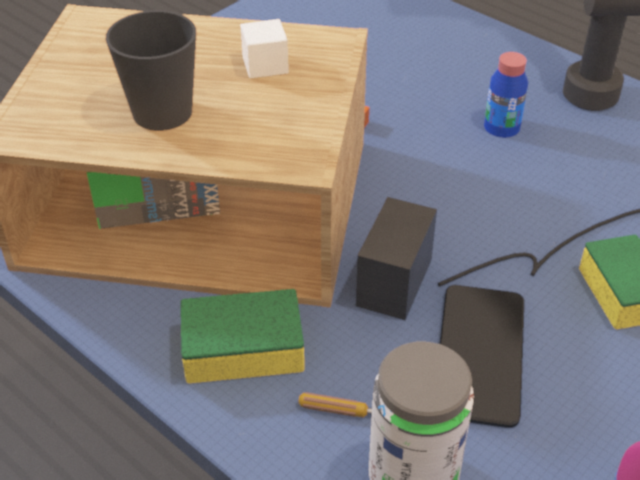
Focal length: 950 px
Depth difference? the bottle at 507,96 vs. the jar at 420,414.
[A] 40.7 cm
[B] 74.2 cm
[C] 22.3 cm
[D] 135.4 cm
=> A
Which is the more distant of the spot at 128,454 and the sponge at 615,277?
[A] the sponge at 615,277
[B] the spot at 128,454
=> B
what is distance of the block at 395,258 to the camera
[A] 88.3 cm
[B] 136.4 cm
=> A
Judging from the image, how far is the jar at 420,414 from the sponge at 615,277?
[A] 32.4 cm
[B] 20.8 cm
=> A
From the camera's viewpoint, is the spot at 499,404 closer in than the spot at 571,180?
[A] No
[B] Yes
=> B
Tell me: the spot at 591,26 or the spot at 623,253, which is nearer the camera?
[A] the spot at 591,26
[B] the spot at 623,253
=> B
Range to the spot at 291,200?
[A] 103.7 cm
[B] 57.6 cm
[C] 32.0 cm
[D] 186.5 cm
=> A
